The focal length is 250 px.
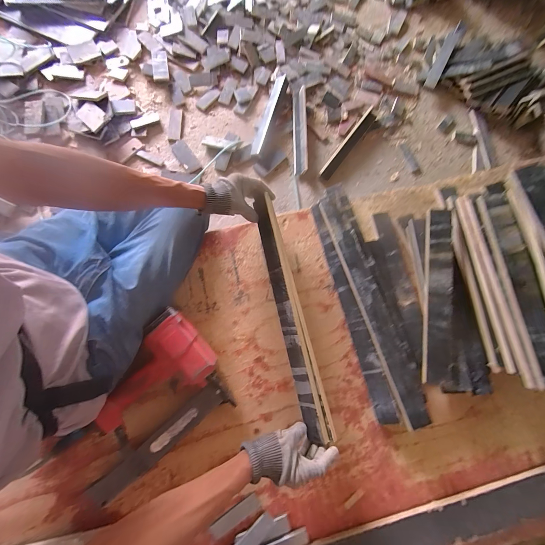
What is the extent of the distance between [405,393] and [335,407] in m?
0.146

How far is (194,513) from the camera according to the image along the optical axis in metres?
0.342

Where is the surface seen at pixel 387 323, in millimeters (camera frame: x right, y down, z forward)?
(245, 108, 533)

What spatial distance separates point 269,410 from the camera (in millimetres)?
543

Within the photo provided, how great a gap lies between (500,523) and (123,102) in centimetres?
219.4

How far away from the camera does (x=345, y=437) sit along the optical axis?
0.541 meters

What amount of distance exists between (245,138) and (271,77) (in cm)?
43.9

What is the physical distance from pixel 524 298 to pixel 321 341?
39.6 cm

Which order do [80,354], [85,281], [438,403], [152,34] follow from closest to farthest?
[80,354] < [85,281] < [438,403] < [152,34]

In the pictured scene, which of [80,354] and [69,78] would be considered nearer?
[80,354]

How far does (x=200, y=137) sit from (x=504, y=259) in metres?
1.463

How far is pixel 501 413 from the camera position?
0.556 metres

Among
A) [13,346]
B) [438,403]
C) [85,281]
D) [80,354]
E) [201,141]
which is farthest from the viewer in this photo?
[201,141]

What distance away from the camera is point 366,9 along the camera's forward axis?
1751 mm

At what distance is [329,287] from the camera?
1.971 feet

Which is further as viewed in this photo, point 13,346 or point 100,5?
point 100,5

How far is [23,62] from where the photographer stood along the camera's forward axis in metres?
1.510

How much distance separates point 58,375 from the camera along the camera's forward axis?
14.37 inches

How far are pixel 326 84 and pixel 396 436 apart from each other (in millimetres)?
1815

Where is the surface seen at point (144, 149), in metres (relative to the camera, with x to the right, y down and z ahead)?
(-0.722, -0.698, 1.418)

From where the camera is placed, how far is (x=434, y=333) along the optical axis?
21.10 inches

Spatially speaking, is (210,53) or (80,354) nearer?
(80,354)

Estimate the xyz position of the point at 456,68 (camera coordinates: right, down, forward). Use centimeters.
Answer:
(113.5, -126.1, 154.7)
